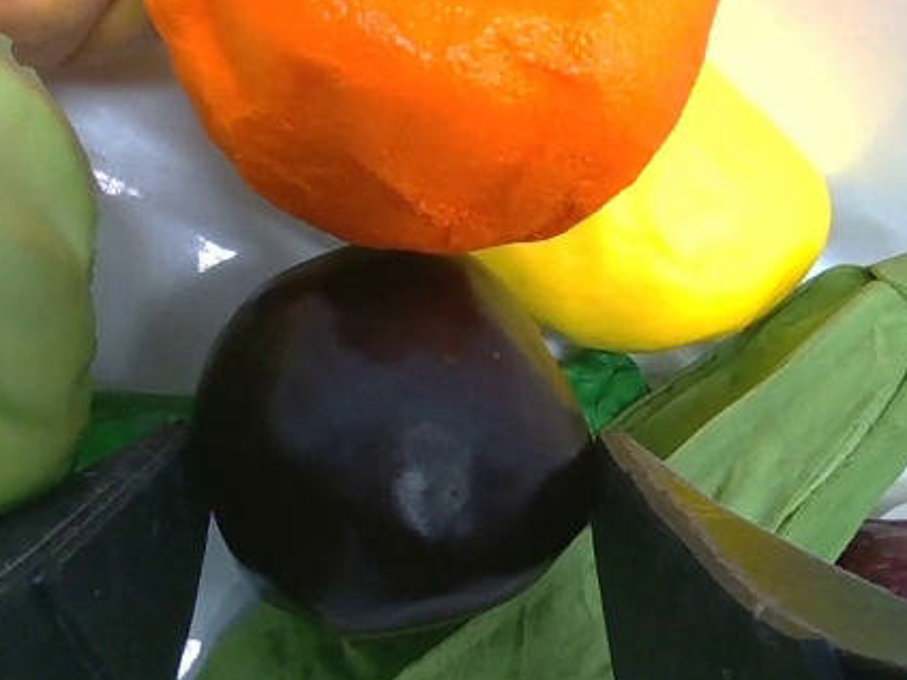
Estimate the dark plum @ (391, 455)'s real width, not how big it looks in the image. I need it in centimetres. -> 5.5 centimetres
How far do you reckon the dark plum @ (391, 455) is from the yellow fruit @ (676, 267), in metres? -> 0.071 metres
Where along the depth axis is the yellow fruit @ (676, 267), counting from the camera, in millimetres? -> 166 millimetres
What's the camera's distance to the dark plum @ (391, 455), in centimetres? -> 12.4 centimetres
